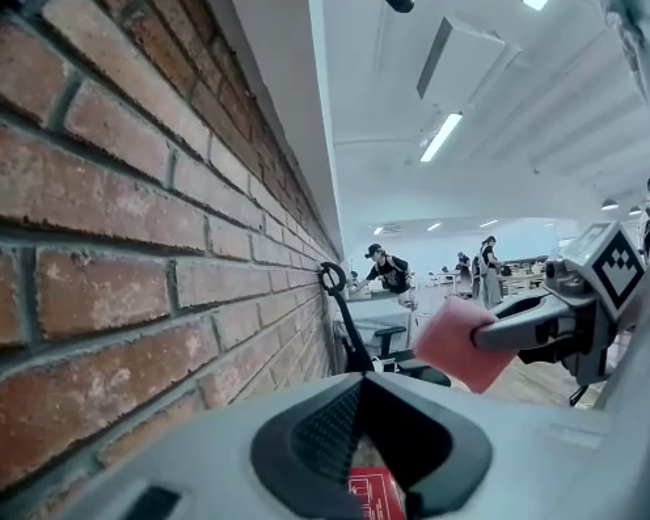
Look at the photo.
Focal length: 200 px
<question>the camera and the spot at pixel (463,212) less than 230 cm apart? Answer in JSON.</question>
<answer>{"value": false}</answer>
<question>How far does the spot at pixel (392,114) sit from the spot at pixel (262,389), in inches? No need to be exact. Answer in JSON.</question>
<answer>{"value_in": 126}</answer>
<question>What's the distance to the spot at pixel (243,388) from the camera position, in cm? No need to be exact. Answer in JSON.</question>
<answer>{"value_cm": 24}</answer>
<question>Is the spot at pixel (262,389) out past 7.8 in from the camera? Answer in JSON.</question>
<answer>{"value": true}</answer>
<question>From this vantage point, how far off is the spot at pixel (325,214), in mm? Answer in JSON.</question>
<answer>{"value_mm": 1146}</answer>
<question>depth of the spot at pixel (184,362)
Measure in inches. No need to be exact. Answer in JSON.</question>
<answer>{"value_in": 6}</answer>
